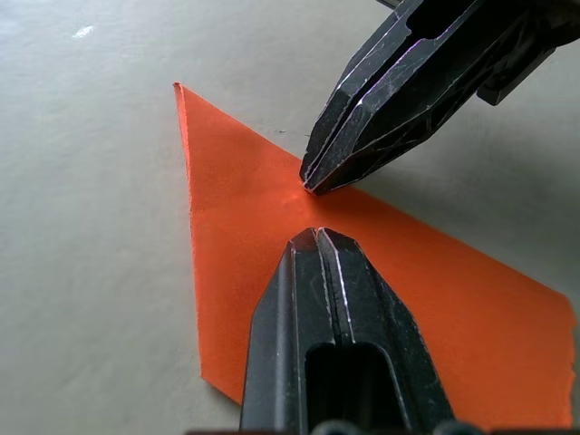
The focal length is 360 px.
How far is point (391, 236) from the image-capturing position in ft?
0.368

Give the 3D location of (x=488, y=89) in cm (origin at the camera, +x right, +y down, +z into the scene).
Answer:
(6.8, -4.3, 12.1)

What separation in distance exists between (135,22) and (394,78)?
0.131 metres

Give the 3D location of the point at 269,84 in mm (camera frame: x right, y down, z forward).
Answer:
(-8, -54, 148)

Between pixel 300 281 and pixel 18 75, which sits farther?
pixel 18 75

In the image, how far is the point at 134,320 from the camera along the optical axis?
0.089 metres

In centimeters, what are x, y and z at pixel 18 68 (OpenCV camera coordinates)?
(-10.4, -5.6, 13.6)

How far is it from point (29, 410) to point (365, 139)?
10.2 centimetres

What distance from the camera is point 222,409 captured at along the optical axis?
0.261 ft

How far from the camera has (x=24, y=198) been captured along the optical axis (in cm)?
10.5

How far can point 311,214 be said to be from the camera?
112mm

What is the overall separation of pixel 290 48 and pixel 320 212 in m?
0.094

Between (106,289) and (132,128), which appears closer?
(106,289)

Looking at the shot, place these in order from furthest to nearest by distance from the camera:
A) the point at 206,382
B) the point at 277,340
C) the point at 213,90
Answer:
the point at 213,90 > the point at 206,382 > the point at 277,340

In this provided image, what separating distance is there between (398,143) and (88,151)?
99 millimetres

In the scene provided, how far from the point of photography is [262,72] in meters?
0.153

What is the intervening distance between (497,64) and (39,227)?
14.0cm

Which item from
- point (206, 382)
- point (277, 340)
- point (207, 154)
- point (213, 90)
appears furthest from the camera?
point (213, 90)

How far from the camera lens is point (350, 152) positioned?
99 mm

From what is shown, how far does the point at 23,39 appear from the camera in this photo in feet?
0.478

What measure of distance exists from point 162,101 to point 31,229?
0.209 ft

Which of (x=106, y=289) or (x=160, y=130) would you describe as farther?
(x=160, y=130)

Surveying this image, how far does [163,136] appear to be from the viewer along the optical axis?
0.124 m
